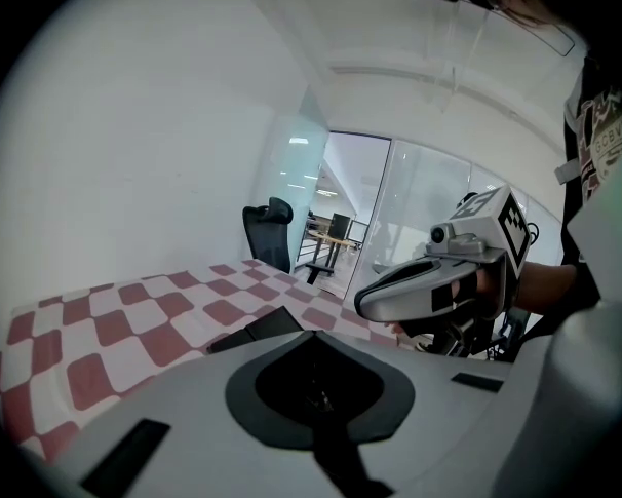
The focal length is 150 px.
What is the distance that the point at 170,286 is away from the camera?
0.975ft

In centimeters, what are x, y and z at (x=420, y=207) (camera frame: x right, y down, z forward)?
(132.3, -50.9, 162.5)

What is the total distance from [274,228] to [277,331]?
982 mm

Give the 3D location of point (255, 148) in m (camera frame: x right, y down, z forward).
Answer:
(-0.428, -0.775, 1.041)

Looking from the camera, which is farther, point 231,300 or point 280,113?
point 280,113

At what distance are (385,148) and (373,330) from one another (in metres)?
2.191

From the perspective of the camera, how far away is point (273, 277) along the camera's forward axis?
20.76 inches

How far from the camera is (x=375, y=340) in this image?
1.057ft

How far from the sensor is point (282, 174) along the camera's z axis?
1.431 meters

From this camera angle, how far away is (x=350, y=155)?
2.134m

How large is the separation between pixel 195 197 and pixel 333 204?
309.9 cm

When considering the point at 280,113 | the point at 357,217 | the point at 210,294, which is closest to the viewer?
the point at 210,294

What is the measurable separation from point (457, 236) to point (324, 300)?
1.305 ft

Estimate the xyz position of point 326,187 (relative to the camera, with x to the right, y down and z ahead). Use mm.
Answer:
(369, -1444, 3486)

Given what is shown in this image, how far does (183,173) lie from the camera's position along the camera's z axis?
26.58 inches

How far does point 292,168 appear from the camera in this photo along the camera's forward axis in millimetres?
1520

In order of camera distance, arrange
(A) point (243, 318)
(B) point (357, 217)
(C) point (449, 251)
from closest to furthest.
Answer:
(C) point (449, 251) → (A) point (243, 318) → (B) point (357, 217)

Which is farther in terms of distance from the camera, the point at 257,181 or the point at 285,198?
the point at 285,198

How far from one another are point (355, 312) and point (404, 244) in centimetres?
171.0

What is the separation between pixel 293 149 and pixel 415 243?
69.85 inches

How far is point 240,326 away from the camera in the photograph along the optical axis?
26.9 cm

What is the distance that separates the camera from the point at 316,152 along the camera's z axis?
178.1cm

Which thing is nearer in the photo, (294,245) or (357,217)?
(294,245)
